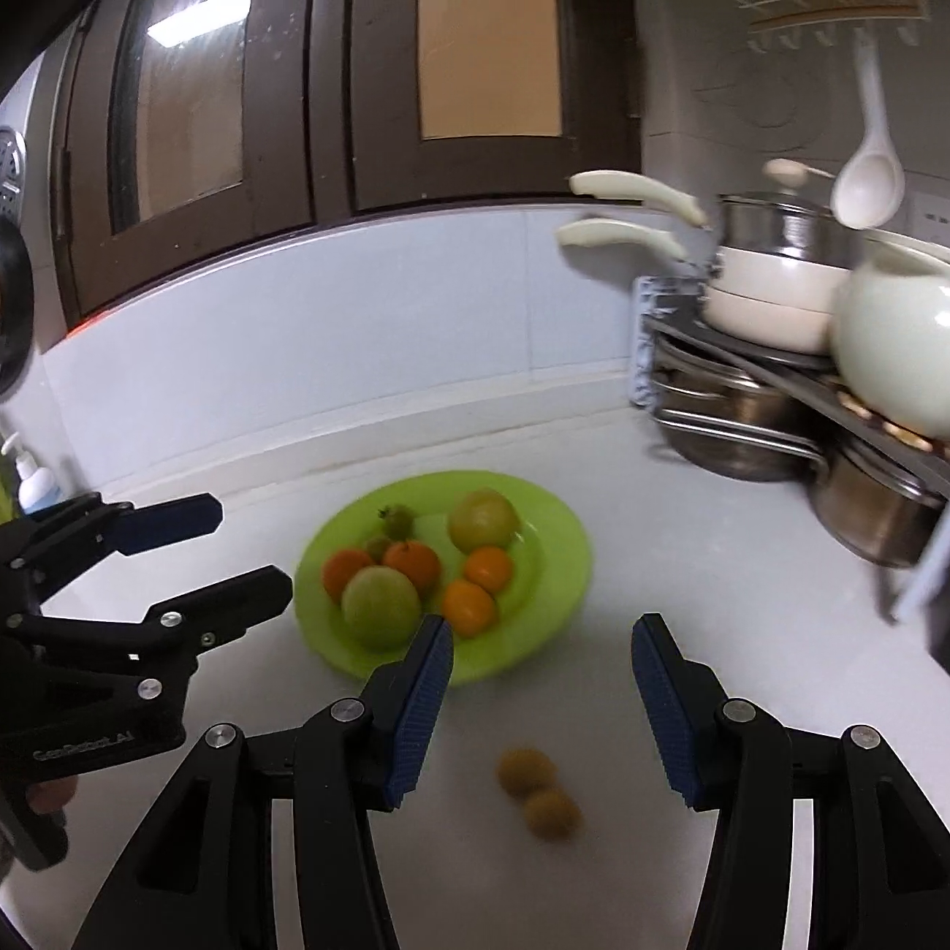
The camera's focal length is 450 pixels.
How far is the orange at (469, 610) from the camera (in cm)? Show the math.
Physical span ≈ 3.5 cm
Edge pixels: (450, 584), (484, 630)
Span in the image = √((484 − 450)² + (630 − 584)²) = 57 px
Distance from the camera = focal length × physical span ÷ span in the image = 450 × 3.5 ÷ 57 = 27.6 cm
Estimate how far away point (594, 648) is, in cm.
27.1
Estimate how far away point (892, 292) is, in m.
0.196
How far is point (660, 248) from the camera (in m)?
0.378
